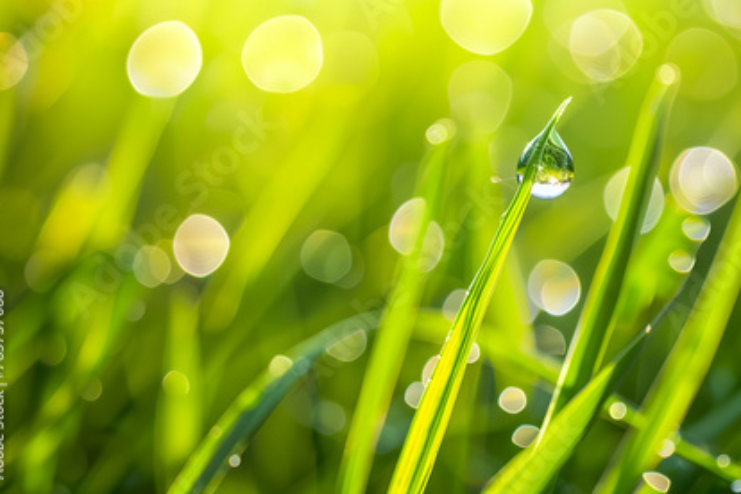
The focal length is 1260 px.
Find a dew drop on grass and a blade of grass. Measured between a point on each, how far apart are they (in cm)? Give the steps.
Dew drop on grass: pixel (548, 167), depth ≈ 10.4 cm
Blade of grass: pixel (616, 244), depth ≈ 9.2 cm
Gap in the image plane ≈ 0.7 cm
Depth gap = 10.4 - 9.2 = 1.2 cm
Distance = √(gap in the image plane² + depth gap²) = √(0.7² + 1.2²) = 1.4 cm
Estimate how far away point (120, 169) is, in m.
0.134
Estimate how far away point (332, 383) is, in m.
0.129
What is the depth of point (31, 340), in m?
0.123
